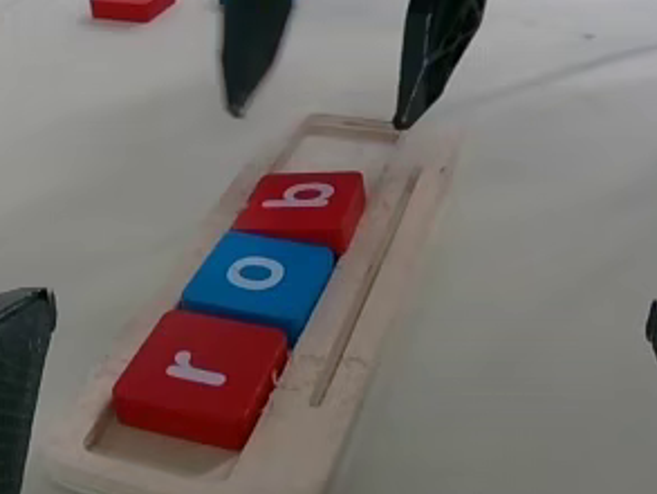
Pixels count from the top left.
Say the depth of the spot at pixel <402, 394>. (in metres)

0.213

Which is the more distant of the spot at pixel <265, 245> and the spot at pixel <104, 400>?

spot at pixel <265, 245>

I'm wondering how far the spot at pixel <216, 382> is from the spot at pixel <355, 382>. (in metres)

0.033

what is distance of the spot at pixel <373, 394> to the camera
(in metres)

0.213

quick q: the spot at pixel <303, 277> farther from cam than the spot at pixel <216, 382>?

yep

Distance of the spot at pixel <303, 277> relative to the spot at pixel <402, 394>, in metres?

0.039

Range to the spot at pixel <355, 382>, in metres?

0.206

